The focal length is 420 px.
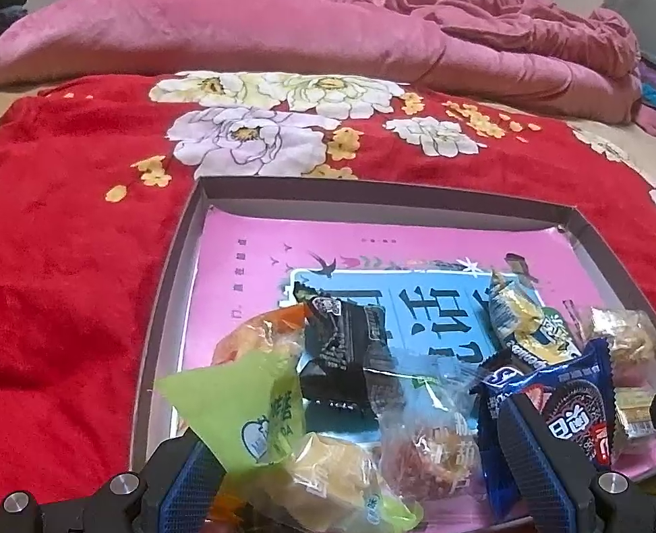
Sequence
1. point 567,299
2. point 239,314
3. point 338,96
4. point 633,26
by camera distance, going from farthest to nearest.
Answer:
point 633,26 → point 338,96 → point 567,299 → point 239,314

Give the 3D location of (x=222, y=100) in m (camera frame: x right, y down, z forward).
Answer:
(-0.121, -0.186, 0.433)

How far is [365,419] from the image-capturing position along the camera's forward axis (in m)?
0.163

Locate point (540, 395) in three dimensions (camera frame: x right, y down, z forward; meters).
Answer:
(0.087, 0.053, 0.151)

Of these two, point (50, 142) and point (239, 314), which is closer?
point (239, 314)

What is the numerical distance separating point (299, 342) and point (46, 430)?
134 mm

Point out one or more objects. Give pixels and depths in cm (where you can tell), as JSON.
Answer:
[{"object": "green packet", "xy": [247, 413]}, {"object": "black wrapper", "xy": [345, 349], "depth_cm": 17.6}, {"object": "shallow grey tray", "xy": [166, 299], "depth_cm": 19.8}]

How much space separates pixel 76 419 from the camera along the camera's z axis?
16.2 cm

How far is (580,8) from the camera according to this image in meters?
1.904

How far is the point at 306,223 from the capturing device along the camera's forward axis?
286 millimetres

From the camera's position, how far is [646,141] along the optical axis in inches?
32.31

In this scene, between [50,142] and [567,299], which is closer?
[567,299]

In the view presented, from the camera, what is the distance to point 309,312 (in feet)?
0.635

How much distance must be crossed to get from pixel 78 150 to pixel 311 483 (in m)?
0.357

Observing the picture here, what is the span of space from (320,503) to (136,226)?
0.722 feet

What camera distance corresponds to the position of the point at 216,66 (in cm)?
50.8

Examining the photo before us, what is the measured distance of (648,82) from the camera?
1.041 metres

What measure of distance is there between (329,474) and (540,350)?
14.0 cm
